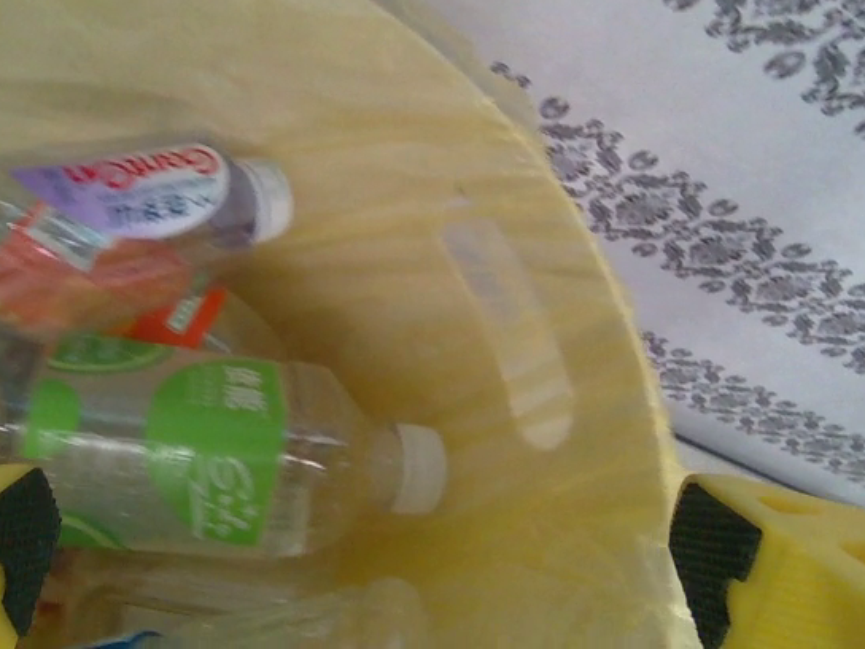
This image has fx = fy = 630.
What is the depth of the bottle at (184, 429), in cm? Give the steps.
True size ≈ 6.1 cm
Edges: (175, 551), (190, 351)
Size in pixels = √((190 - 175)² + (551 - 351)²) = 201 px
Depth = focal length · true size / size in pixels = 630 · 6.1 / 201 = 19.1 cm
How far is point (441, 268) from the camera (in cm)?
22.0
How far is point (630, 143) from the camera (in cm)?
32.6
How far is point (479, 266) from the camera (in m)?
0.210
